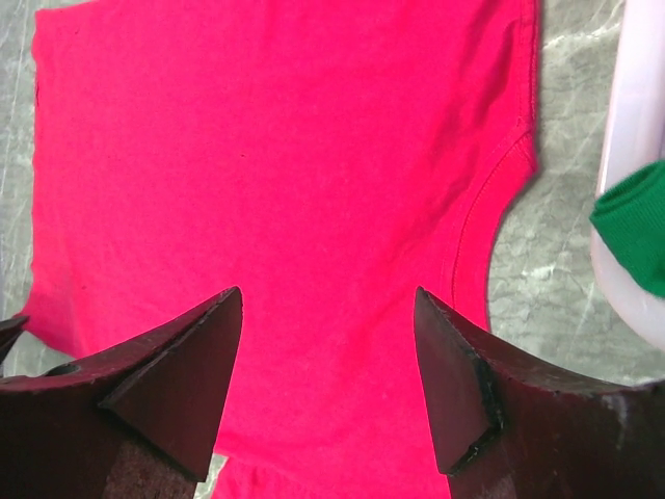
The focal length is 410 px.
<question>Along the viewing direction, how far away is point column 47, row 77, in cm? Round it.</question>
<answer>54 cm</answer>
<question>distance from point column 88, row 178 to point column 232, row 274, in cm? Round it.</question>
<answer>27 cm</answer>
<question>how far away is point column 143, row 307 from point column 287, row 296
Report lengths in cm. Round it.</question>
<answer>21 cm</answer>
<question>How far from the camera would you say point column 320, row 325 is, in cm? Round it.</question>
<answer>31 cm</answer>
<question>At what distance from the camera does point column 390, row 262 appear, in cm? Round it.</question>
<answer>28 cm</answer>
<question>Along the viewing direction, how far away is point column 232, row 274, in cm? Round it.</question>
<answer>36 cm</answer>
